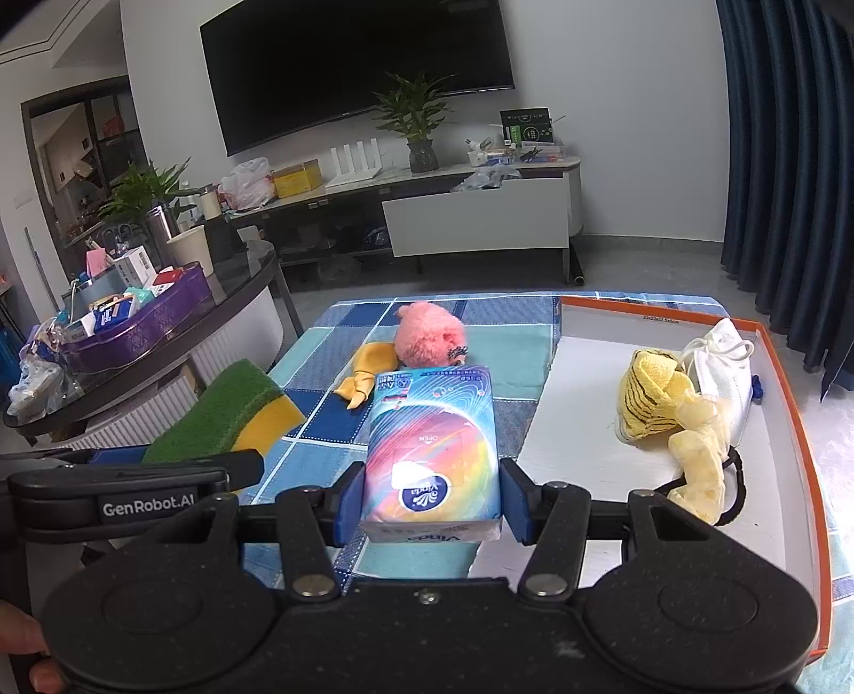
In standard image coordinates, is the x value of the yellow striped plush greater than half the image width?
Yes.
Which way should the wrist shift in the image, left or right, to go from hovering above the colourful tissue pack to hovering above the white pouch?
Right.
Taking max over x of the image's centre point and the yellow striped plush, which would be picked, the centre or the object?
The object.
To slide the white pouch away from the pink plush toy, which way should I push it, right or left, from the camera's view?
Right.
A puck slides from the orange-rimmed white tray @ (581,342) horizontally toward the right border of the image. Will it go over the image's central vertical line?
No.
